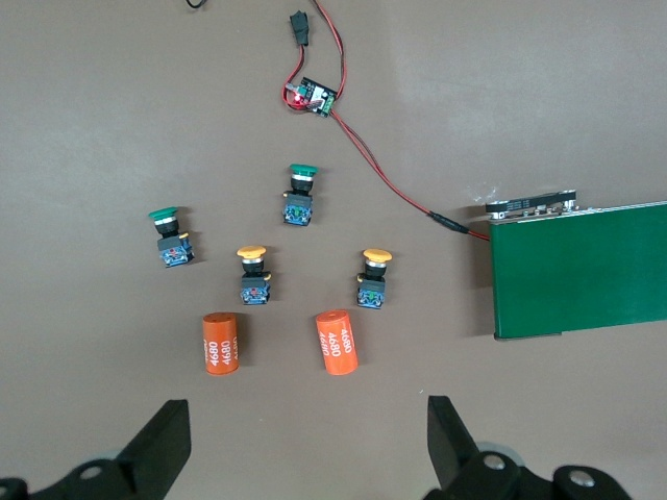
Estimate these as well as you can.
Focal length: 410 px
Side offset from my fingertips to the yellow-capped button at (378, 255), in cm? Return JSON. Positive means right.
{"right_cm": 6.6}
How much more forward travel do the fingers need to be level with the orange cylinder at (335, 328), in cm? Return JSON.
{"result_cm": 37.7}
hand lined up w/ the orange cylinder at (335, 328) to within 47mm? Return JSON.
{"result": false}
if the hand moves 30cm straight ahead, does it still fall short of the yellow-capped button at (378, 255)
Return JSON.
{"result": true}
